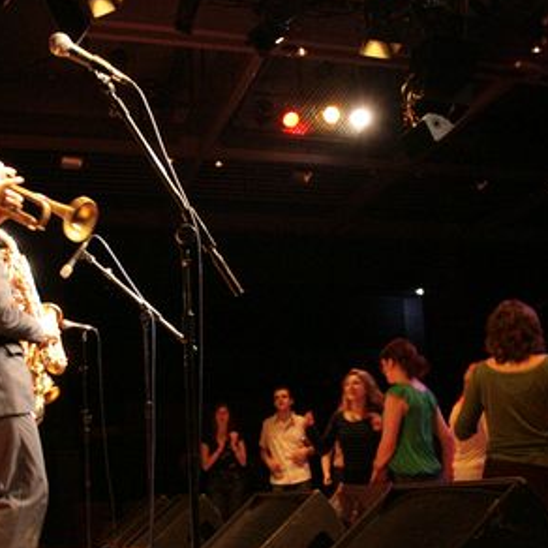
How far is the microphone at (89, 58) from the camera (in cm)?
258.4
